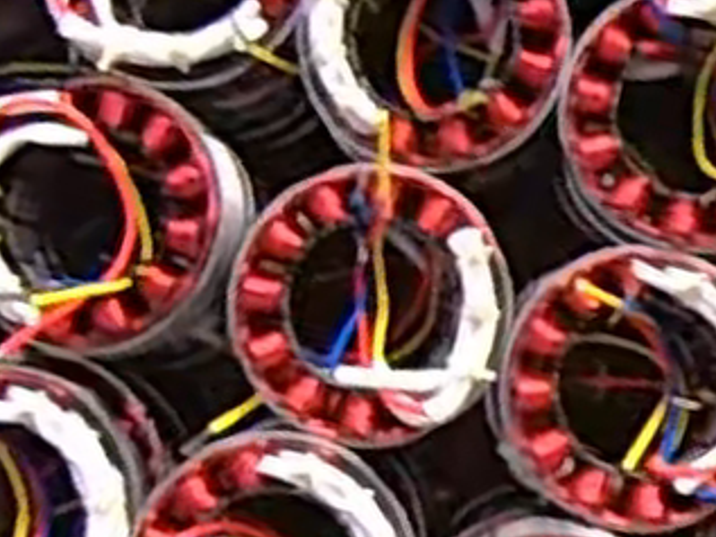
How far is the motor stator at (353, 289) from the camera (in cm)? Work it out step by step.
Endpoints: (226, 298), (513, 298)
Real span ≈ 9.3 cm
Span in the image = 513 - 226 = 287 px
Focal length ≈ 1600 px
Depth = focal length × real span / span in the image = 1600 × 9.3 / 287 = 51.8 cm
